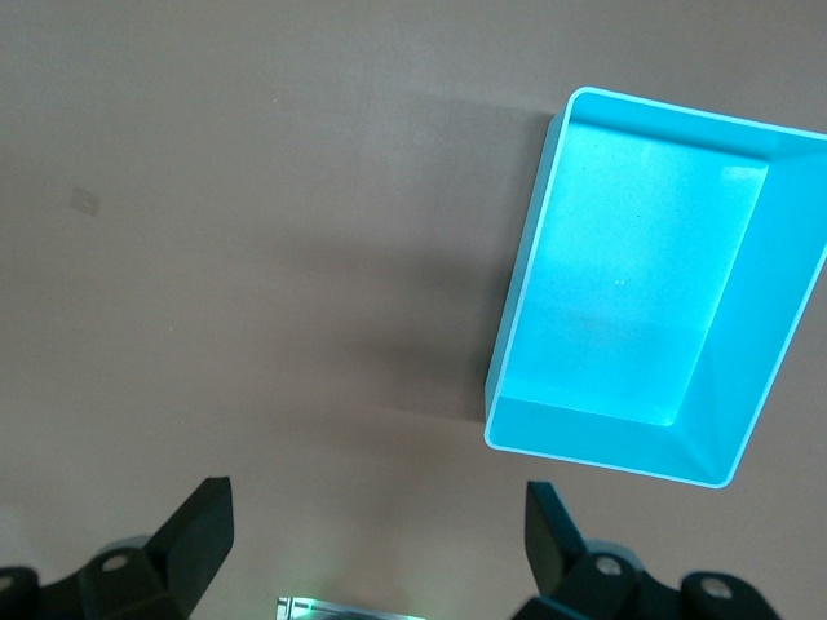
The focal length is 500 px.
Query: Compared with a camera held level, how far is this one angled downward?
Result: 74°
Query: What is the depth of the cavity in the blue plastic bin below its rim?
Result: 9.7 centimetres
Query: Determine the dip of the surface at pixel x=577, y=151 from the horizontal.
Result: 1°
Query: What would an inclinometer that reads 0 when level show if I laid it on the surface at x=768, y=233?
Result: 88°
